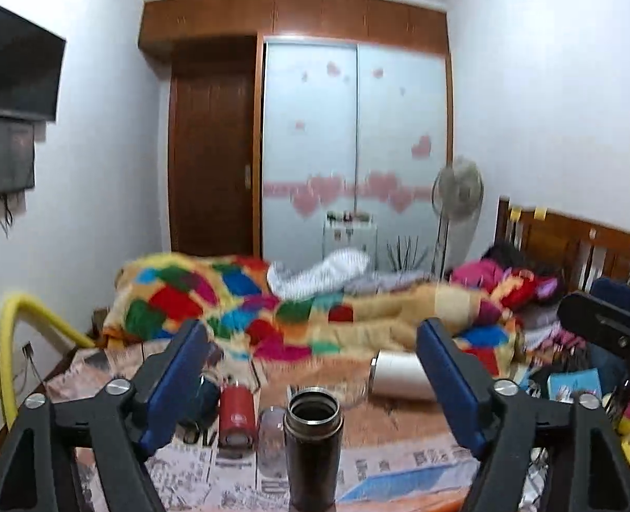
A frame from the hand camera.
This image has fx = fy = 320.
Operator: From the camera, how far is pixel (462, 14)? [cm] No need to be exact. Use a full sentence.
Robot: From the lens, pixel (462, 14) is about 177 centimetres away.
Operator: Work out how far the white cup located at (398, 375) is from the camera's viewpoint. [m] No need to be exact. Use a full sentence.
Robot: Along the camera's viewing axis, the white cup located at (398, 375) is 0.54 metres out.
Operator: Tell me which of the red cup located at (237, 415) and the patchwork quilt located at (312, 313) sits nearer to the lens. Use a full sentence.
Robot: Of the patchwork quilt located at (312, 313) and the red cup located at (237, 415), the one nearer the lens is the red cup.
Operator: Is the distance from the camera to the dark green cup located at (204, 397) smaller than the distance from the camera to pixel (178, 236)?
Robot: Yes.
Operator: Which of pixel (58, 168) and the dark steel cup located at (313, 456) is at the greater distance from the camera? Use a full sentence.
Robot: Of pixel (58, 168) and the dark steel cup located at (313, 456), the one sitting further away is pixel (58, 168).
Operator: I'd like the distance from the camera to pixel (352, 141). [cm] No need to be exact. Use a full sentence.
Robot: The z-distance from the camera to pixel (352, 141) is 229 centimetres.
